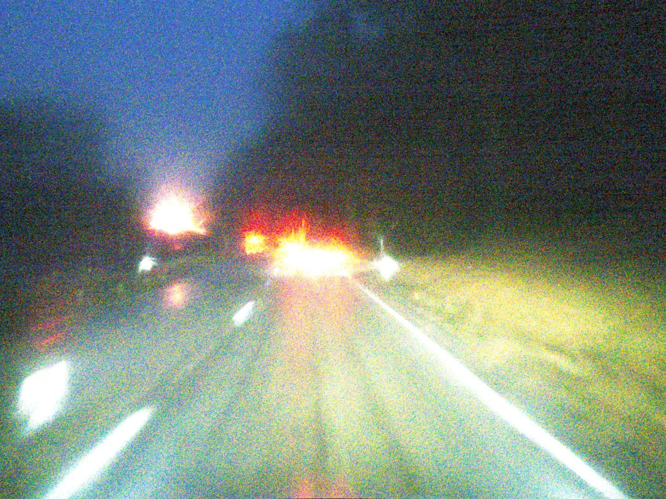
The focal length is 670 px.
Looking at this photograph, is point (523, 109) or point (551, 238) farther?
point (523, 109)

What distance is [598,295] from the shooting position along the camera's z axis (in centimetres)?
1041

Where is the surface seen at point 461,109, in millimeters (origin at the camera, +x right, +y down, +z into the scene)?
(4749, -4952, 24856)

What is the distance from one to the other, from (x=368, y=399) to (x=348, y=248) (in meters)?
20.0

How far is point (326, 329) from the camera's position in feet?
39.9

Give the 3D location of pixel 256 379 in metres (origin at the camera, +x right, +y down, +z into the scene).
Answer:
(-0.87, 1.40, 7.63)

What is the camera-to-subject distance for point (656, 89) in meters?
15.2

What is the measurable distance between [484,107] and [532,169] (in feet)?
10.8

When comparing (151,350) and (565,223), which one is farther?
(565,223)

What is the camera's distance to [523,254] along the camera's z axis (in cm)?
1711

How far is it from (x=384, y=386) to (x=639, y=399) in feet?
8.49

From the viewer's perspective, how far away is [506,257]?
18.1 meters

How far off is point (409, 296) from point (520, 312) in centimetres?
539

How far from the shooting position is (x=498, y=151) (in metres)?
23.7

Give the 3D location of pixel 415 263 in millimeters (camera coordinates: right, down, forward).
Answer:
(3533, 591, 28970)

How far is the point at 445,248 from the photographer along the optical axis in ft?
103

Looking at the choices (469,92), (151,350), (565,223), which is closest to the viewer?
(151,350)

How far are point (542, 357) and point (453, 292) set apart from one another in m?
9.31

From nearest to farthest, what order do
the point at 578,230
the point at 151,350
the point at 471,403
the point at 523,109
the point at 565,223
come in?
1. the point at 471,403
2. the point at 151,350
3. the point at 578,230
4. the point at 565,223
5. the point at 523,109

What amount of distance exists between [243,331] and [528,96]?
13736 millimetres

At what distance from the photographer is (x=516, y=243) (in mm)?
20197

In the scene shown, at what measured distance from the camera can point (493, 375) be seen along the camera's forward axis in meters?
7.95

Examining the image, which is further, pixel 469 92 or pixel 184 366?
pixel 469 92
